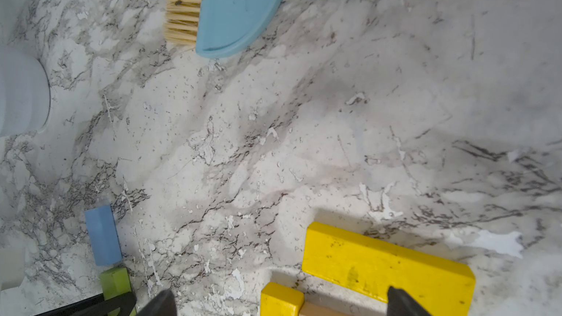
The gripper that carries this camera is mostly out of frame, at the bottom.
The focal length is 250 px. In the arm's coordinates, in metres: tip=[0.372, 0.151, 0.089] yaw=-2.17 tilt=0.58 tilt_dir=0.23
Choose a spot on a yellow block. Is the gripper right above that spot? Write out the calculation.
Yellow block: pixel (359, 262)
Spot straight below the gripper: (323, 242)
Error right in the image: about 0.021 m
Error up in the image: about -0.008 m
Image right, in the arm's axes = (cos(yaw), sin(yaw)) = (cos(-2.17), sin(-2.17)) = (-0.564, -0.826)
Image up, in the arm's axes = (-sin(yaw), cos(yaw)) = (0.826, -0.564)
Move = error right * image right + error up * image up = 0.021 * (-0.564, -0.826) + (-0.008) * (0.826, -0.564) = (-0.018, -0.013) m
New position = tip + move = (0.372, 0.151) + (-0.018, -0.013) = (0.354, 0.138) m
Distance to move = sqrt((-0.018)^2 + (-0.013)^2) = 0.022 m
Lined up (within 0.02 m)? 0.022 >= 0.02, so no
